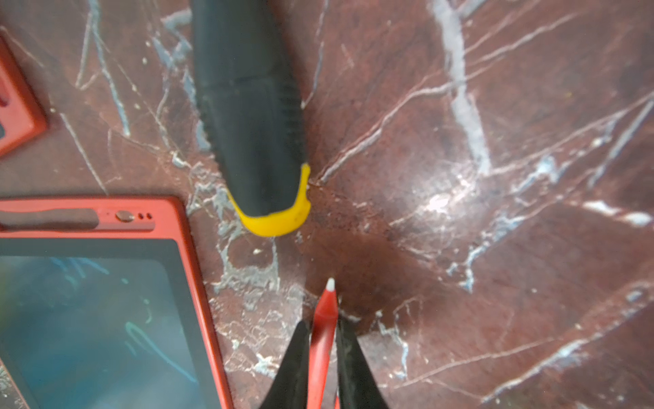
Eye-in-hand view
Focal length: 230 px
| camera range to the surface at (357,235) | 8.3cm |
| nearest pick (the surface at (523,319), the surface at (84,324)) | the surface at (523,319) |
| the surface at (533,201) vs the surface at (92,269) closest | the surface at (533,201) |
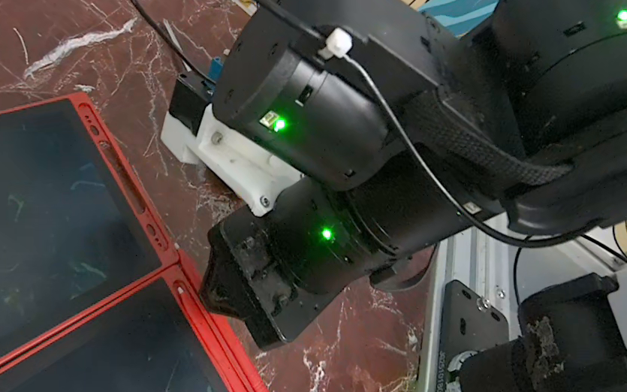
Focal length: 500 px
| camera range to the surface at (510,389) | 40.8cm |
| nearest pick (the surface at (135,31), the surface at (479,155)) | the surface at (479,155) |
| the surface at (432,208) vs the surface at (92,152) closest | the surface at (432,208) |
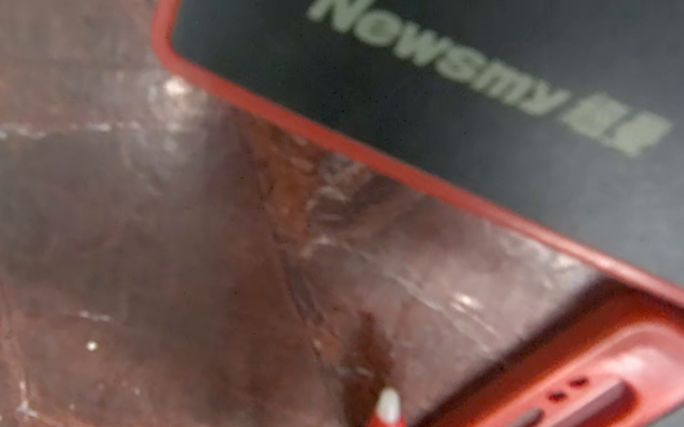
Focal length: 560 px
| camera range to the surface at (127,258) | 8.2cm |
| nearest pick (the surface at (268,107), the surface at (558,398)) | the surface at (268,107) |
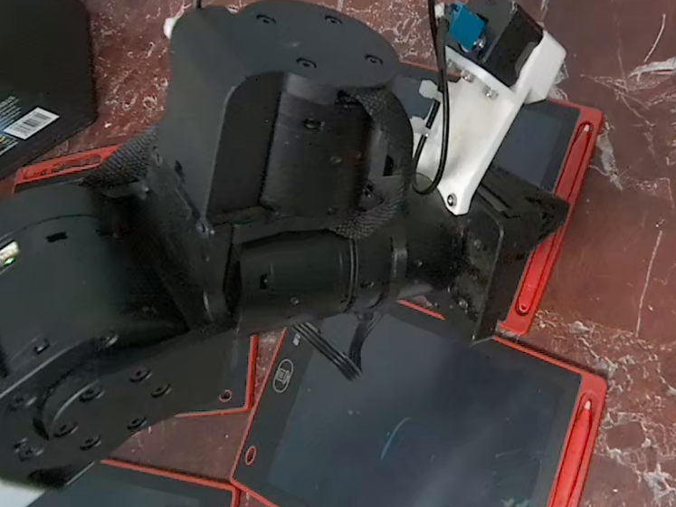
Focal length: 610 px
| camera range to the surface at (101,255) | 23.1cm |
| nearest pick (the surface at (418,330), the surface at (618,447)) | the surface at (618,447) |
